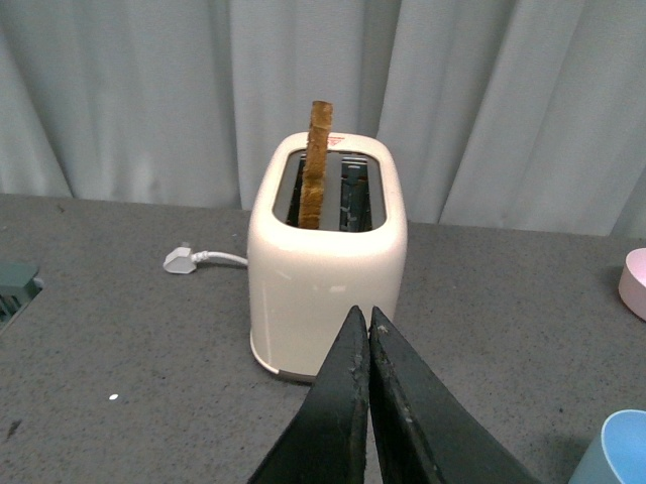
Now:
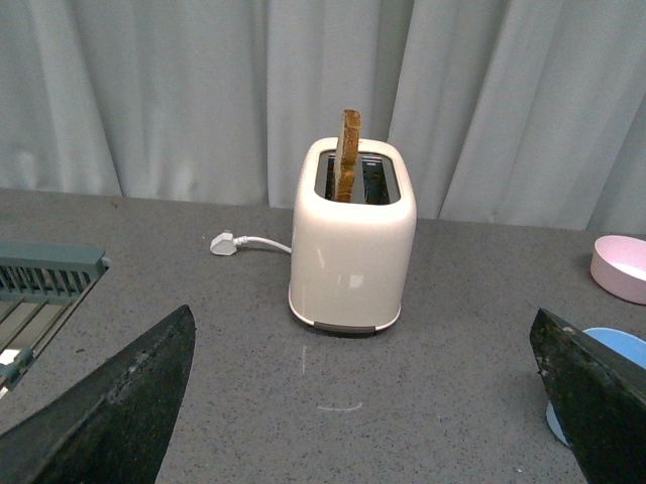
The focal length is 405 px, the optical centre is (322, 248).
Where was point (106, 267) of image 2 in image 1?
[39, 289]
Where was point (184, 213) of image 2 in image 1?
[141, 218]
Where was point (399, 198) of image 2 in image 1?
[384, 219]
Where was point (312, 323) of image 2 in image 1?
[277, 371]
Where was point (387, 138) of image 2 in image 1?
[377, 130]
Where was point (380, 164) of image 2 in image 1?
[364, 168]
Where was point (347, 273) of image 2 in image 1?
[317, 317]
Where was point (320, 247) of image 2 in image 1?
[280, 285]
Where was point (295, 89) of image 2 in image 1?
[265, 71]
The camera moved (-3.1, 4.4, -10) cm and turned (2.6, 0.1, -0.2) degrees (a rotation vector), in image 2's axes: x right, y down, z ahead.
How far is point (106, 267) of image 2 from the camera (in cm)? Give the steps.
Match in image 1: (39, 289)
Lens distortion: small
Without the rotation = (39, 289) rotated by (-2.6, -0.1, 0.2) degrees = (36, 307)
Shift in x = 36 - 106 = -70 px
Pixels from centre = 36 - 322 = -286 px
Depth = (focal length × move right - pixels from centre × move ahead) / shift = (405 × (-3.1) - (-286) × (-10)) / (-70) = (-1255.5 - 2860) / (-70) = -4115.5 / (-70) = 58.8 cm
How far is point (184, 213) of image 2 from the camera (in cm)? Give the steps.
Match in image 1: (141, 218)
Lens distortion: small
Without the rotation = (141, 218) rotated by (-2.6, -0.1, 0.2) degrees = (141, 236)
Shift in x = 141 - 184 = -43 px
Pixels from centre = 141 - 322 = -181 px
Depth = (focal length × move right - pixels from centre × move ahead) / shift = (405 × (-3.1) - (-181) × (-10)) / (-43) = (-1255.5 - 1810) / (-43) = -3065.5 / (-43) = 71.3 cm
